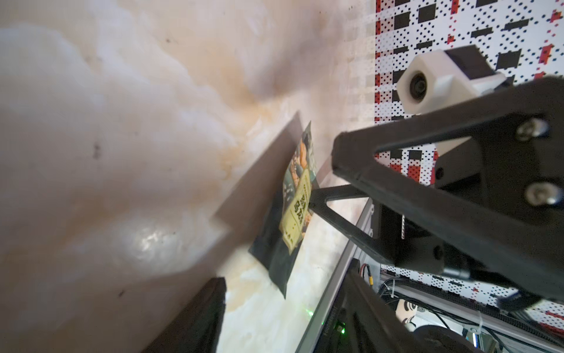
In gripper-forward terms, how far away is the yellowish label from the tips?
5.3 centimeters.
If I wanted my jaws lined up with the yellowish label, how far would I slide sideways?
Right 0.8 centimeters.
